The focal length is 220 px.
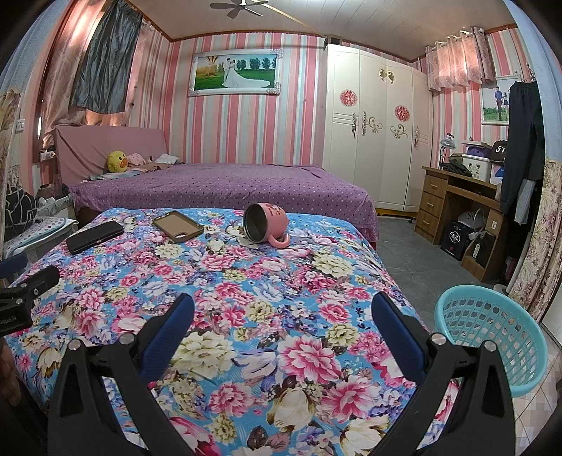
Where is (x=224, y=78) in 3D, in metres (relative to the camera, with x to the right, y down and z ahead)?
(-0.814, -2.174, 2.465)

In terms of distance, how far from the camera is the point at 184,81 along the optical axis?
2.420m

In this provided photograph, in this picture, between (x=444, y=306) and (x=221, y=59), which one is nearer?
(x=444, y=306)

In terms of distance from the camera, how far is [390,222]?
7.630ft

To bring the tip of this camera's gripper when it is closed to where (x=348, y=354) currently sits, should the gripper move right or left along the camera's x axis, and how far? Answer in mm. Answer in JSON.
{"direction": "right", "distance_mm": 68}

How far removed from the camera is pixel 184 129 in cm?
270.8

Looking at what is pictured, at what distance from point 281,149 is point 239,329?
2.957 meters

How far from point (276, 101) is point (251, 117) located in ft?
1.363

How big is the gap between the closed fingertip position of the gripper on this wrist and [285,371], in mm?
102

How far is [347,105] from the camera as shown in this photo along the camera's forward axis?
2.149 metres

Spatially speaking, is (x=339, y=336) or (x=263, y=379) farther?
(x=339, y=336)

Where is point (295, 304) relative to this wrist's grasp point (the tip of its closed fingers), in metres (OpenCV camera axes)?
(0.017, 0.057, 0.132)

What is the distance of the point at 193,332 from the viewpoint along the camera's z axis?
0.664 ft

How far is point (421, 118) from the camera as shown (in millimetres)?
2161

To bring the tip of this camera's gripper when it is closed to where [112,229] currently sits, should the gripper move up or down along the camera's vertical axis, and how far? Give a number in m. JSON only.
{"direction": "up", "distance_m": 0.038}

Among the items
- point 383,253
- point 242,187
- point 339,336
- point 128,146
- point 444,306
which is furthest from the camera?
point 128,146

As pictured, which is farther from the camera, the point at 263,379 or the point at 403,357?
the point at 263,379

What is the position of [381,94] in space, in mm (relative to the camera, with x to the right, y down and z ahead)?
(1240, -1691, 2082)

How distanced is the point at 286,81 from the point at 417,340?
3.267 meters

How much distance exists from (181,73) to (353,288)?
11.770 ft

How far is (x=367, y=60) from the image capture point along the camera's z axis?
1.916 meters

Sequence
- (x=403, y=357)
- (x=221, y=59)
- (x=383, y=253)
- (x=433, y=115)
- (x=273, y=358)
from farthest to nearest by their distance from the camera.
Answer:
(x=221, y=59)
(x=433, y=115)
(x=383, y=253)
(x=273, y=358)
(x=403, y=357)

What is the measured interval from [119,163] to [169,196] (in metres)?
1.105

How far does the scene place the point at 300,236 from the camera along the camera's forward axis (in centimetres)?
45.7

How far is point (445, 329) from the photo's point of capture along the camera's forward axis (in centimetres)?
18.8

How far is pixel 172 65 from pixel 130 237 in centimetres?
345.8

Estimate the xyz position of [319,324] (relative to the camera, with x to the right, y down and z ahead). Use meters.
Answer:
(0.043, 0.107, 0.226)
